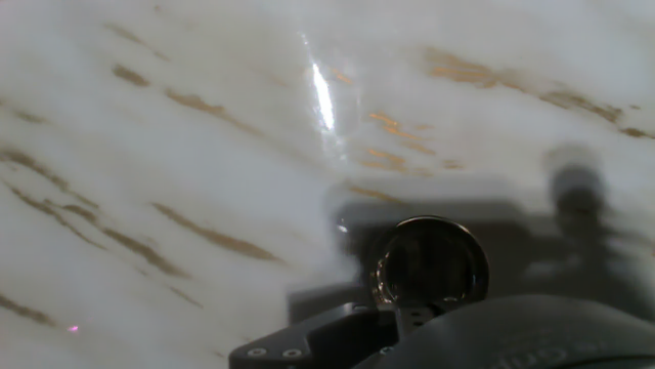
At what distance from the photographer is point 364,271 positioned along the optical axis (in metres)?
0.24

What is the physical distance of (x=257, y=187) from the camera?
0.24m

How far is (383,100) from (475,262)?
0.10 metres

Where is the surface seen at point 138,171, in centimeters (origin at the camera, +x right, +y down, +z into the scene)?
(-10.1, -0.8, 24.1)

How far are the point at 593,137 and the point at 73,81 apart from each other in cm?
26.7

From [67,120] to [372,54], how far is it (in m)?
0.16

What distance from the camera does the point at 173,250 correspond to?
0.24 meters

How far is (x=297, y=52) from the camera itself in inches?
9.28

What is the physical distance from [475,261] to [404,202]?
0.05 m

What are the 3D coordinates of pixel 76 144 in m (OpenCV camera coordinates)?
(-0.134, -0.022, 0.241)

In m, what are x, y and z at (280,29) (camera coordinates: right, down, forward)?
(-0.027, -0.080, 0.235)

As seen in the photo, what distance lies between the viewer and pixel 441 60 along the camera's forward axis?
23.5 cm

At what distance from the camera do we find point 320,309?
244 mm

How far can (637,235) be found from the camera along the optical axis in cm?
23.8

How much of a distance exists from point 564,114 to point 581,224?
0.188 ft

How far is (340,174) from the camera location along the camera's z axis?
23.9 cm

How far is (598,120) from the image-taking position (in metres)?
0.23

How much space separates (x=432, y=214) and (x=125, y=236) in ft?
0.53
